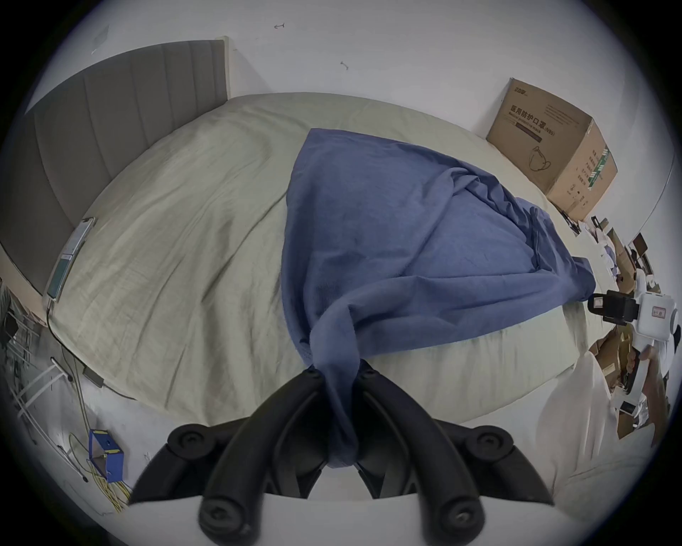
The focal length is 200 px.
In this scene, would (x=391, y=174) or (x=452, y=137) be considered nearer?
(x=391, y=174)

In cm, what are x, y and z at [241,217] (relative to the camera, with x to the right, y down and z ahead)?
(-10.5, -6.0, 19.3)

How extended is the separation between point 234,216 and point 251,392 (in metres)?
0.17

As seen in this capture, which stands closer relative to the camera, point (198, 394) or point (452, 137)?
point (198, 394)

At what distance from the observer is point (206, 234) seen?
0.17 metres

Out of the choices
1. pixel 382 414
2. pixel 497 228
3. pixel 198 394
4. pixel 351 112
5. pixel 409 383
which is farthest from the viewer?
pixel 351 112

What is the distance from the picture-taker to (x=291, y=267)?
0.529ft

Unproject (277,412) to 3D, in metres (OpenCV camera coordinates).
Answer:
(-0.023, 0.050, 0.059)

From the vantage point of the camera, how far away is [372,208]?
0.22 metres

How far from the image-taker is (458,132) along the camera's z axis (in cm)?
67.6

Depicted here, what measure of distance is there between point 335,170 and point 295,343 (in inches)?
8.81

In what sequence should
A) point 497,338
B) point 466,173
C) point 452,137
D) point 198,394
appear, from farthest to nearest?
point 452,137 > point 466,173 > point 497,338 > point 198,394

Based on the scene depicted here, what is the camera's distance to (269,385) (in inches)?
4.64

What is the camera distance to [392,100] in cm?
77.1

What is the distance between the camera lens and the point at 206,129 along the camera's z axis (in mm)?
358

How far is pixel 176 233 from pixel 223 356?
5.99 inches

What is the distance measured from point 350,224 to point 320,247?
44 millimetres

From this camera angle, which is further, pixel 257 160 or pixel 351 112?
pixel 351 112

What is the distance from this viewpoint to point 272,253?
17.2cm

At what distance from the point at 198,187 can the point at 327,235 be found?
0.672 feet

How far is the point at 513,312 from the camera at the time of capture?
7.00 inches

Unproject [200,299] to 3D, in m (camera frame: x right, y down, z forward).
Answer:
(-0.114, 0.021, 0.139)

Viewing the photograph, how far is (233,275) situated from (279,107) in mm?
626
